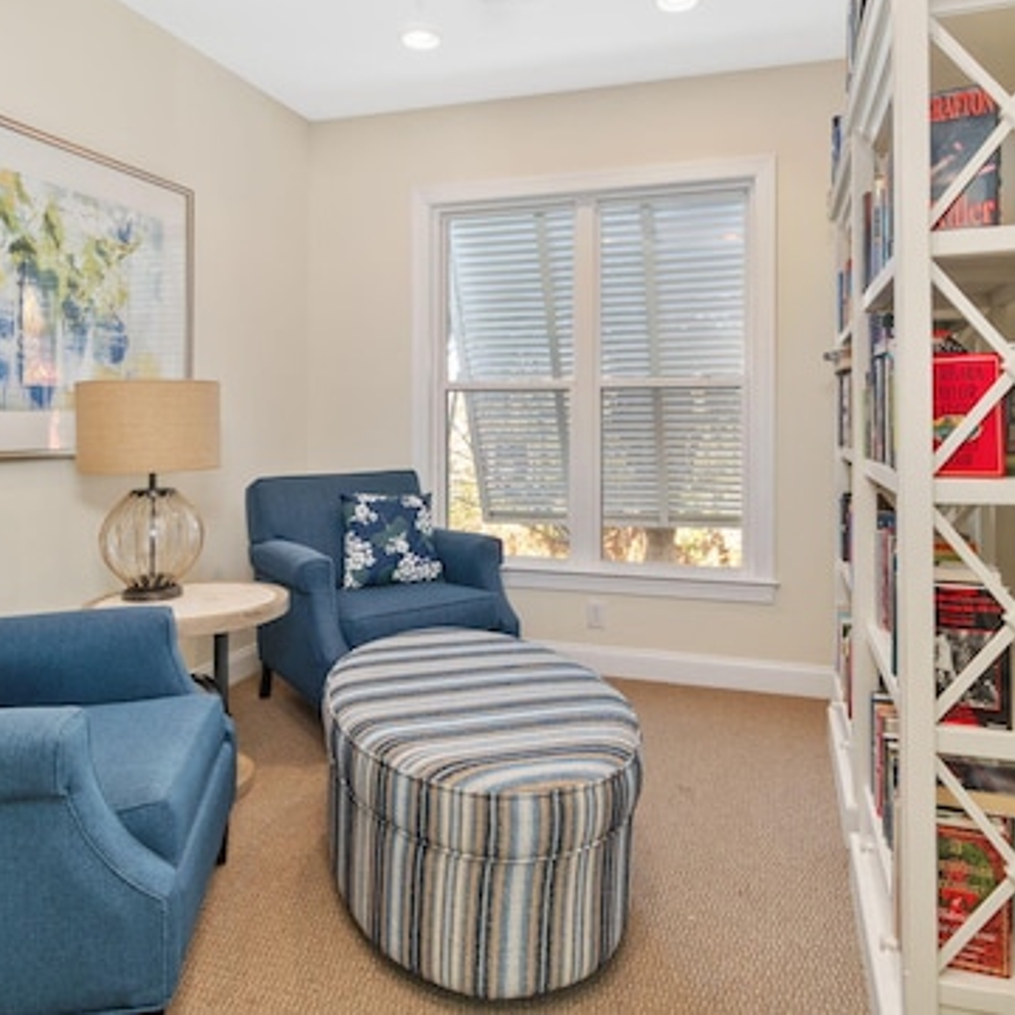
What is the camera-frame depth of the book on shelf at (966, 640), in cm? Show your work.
Opposite edges: (972, 585), (975, 725)
True size across the line of sight ≈ 23.2 cm
Size in the image = sqrt((975 - 972)^2 + (725 - 585)^2) = 140 px
Focal length ≈ 770 px
Distance from the camera = focal length * true size / size in the image = 770 * 23.2 / 140 = 127.6 cm
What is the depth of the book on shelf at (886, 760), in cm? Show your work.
Opposite edges: (888, 698), (887, 844)
True size across the line of sight ≈ 32.2 cm
Size in the image = sqrt((888 - 887)^2 + (844 - 698)^2) = 146 px
Distance from the camera = focal length * true size / size in the image = 770 * 32.2 / 146 = 169.8 cm
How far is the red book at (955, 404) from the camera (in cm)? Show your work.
Opposite edges: (969, 352), (969, 477)
True size across the line of sight ≈ 20.7 cm
Size in the image = 477 - 352 = 125 px
Distance from the camera = focal length * true size / size in the image = 770 * 20.7 / 125 = 127.5 cm
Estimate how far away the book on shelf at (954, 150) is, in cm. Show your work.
Opposite edges: (965, 87), (965, 228)
True size across the line of sight ≈ 24.5 cm
Size in the image = 228 - 87 = 141 px
Distance from the camera = focal length * true size / size in the image = 770 * 24.5 / 141 = 133.8 cm
